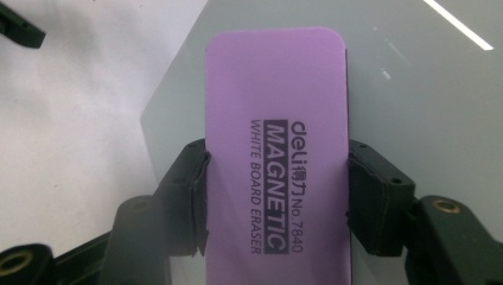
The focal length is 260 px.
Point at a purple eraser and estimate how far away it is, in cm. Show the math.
Pixel: (278, 240)
Endpoints: (212, 156), (346, 156)
Size in the image = 346 − 212 = 134 px
True size ≈ 4.5 cm
Distance from the camera = focal length × true size / size in the image = 260 × 4.5 / 134 = 8.7 cm
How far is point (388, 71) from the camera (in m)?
0.107
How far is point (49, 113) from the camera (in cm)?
22.7
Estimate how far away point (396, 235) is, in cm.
7.1
